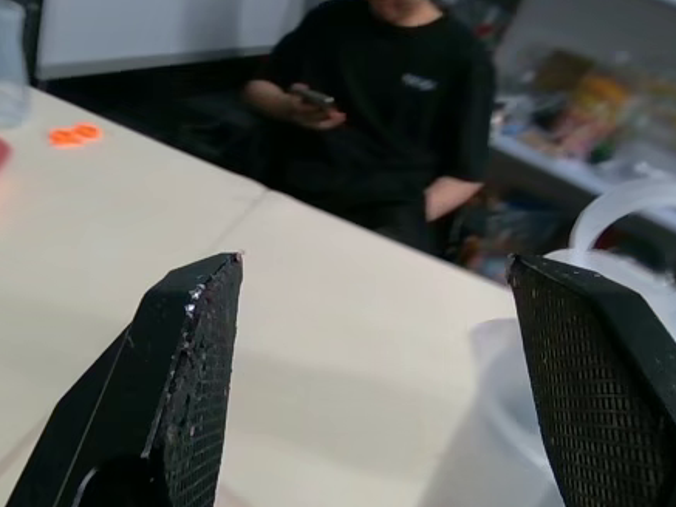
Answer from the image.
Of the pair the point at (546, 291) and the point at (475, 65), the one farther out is the point at (475, 65).
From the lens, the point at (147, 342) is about 7.0 centimetres away.
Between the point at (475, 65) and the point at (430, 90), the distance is 10.4 centimetres.
